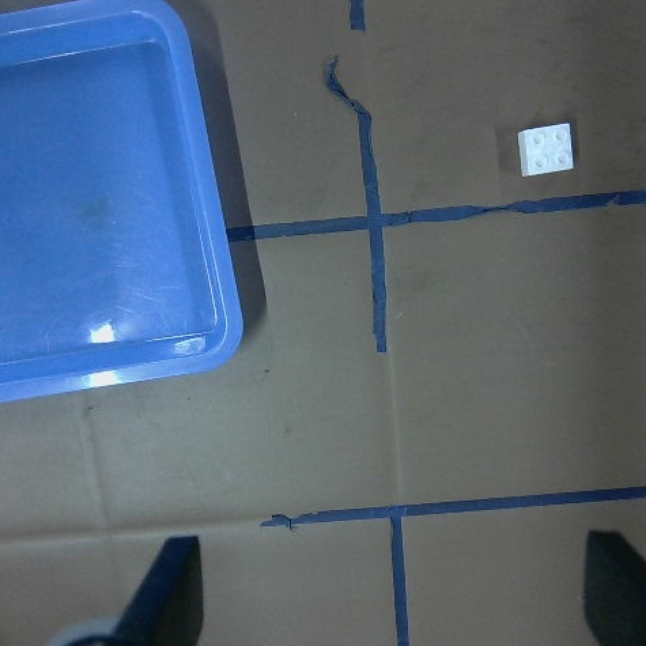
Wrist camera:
TCP correction for the white block at (x=544, y=146): 129 millimetres right and 147 millimetres up
distance from fingertips to the blue tray at (x=70, y=264): 406 millimetres
camera-to-white block at (x=544, y=146) distance: 444 millimetres
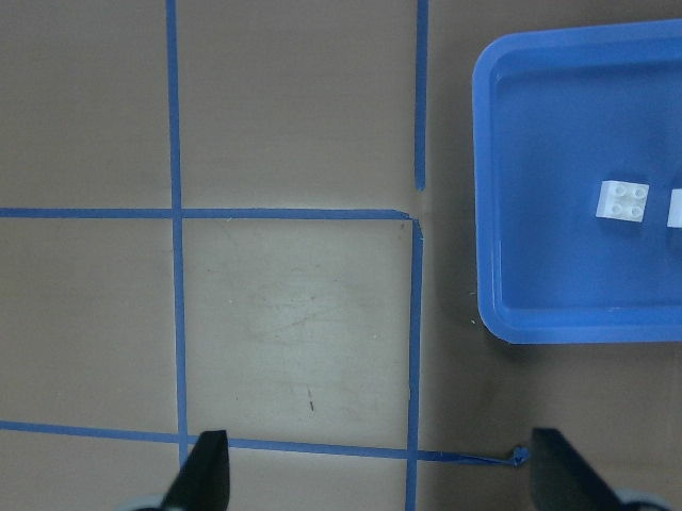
TCP correction for the white block at (x=621, y=199): 225 millimetres right and 77 millimetres up
distance from fingertips to the blue tray at (x=579, y=105): 391 millimetres
camera-to-white block at (x=621, y=199) distance: 425 millimetres
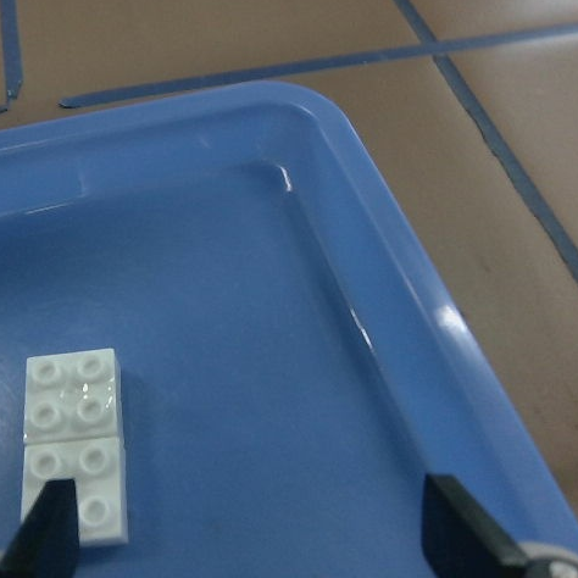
TCP correction for the blue tray at (x=217, y=235): 6 millimetres left and 69 millimetres up
distance from fingertips to the white block at (x=73, y=388): 77 millimetres
camera-to-blue tray at (x=217, y=235) distance: 262 millimetres
